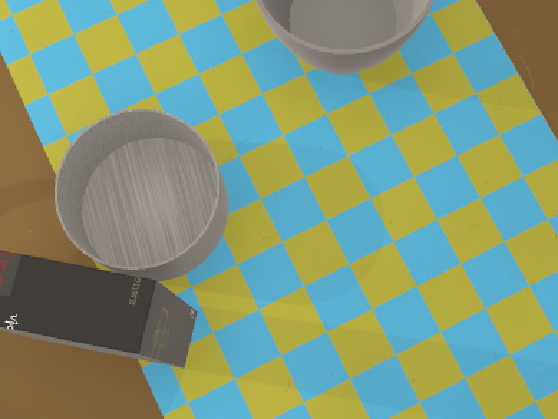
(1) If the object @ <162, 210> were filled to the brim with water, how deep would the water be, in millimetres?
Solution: 44 millimetres
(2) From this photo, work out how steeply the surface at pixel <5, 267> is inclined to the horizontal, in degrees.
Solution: 0 deg
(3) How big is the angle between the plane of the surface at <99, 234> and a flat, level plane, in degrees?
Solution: 0 deg
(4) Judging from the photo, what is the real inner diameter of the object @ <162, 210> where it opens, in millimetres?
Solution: 73 millimetres
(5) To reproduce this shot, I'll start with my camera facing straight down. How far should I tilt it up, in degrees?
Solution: 12 deg
